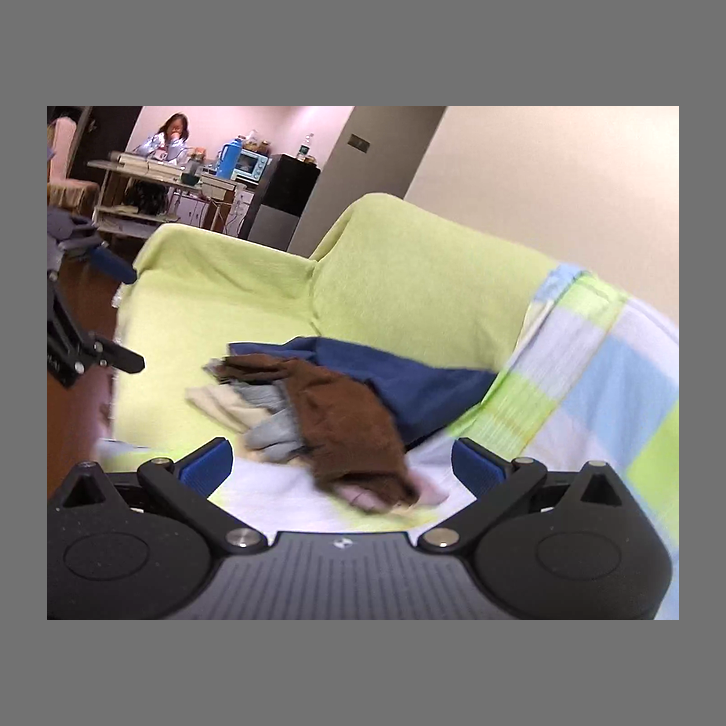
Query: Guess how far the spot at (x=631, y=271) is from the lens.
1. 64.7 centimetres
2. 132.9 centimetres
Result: 1
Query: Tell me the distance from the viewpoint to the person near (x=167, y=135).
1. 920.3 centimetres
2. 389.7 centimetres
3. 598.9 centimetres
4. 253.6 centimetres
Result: 4
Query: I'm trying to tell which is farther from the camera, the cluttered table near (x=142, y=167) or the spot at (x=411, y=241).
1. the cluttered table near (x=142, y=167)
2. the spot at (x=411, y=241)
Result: 1
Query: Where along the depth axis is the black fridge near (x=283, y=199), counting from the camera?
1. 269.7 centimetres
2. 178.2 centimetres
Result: 1
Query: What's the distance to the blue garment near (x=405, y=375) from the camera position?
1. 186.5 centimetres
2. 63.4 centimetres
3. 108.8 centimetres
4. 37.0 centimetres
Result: 2
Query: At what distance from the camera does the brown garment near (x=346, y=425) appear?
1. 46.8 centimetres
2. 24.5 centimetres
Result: 1
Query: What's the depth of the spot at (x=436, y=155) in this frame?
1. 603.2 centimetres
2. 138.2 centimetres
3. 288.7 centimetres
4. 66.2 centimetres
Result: 2
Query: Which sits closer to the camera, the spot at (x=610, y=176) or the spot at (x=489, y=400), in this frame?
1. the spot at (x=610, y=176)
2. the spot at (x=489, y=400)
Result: 2
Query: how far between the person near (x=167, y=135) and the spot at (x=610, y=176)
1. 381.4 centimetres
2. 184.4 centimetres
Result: 1
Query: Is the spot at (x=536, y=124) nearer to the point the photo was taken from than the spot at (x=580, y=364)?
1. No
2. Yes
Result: 1
